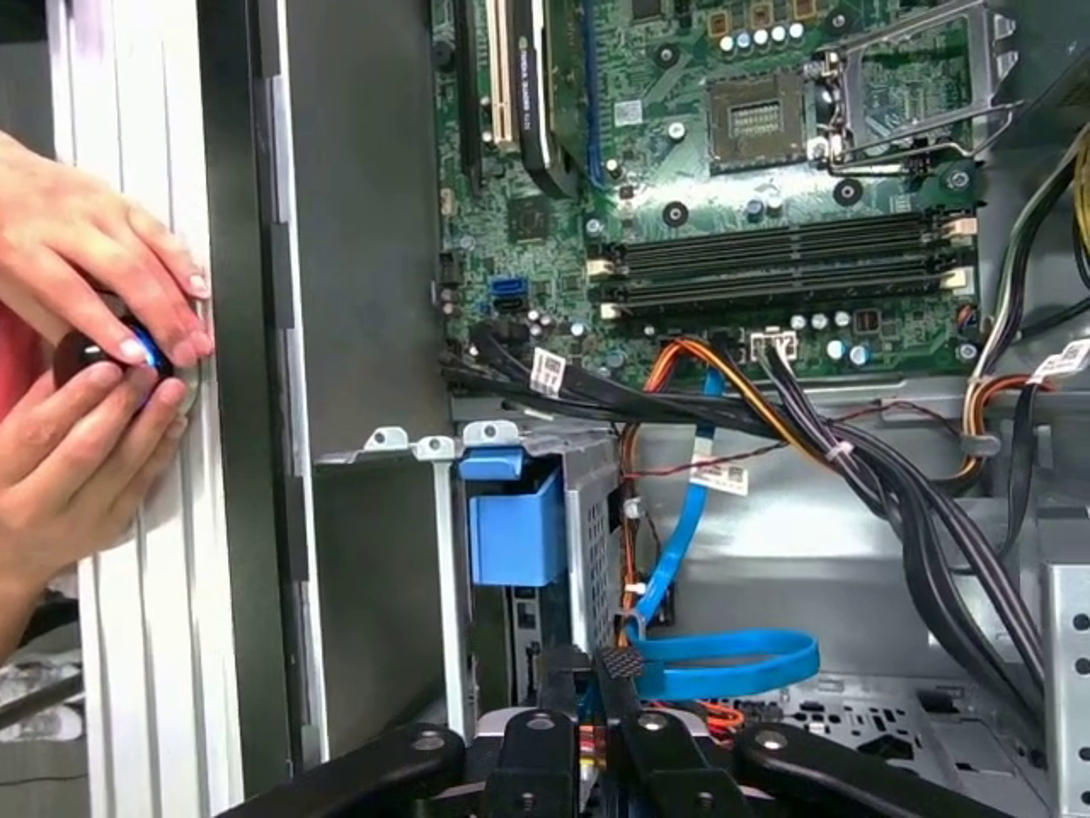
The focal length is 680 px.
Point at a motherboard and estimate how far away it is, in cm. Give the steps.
Pixel: (641, 188)
Endpoints: (440, 191), (978, 191)
Apparent size = 978 - 440 = 538 px
Actual size ≈ 24.6 cm
Depth = focal length × actual size / apparent size = 680 × 24.6 / 538 = 31.1 cm
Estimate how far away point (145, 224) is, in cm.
41.0
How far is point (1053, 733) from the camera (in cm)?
15.5
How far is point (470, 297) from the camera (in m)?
0.348
